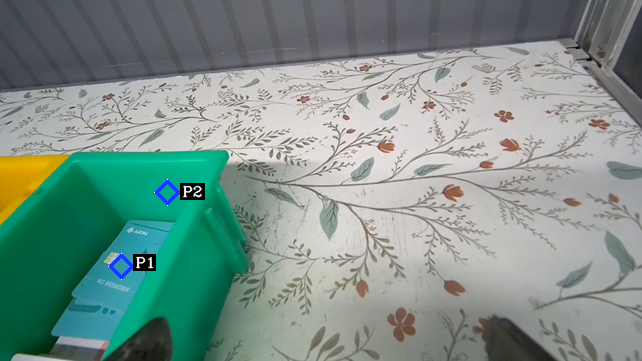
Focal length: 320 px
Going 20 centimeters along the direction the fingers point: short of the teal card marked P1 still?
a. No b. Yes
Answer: a
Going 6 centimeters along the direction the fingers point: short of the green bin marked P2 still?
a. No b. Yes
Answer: b
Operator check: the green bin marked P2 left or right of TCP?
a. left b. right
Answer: a
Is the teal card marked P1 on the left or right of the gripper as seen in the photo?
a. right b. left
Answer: b
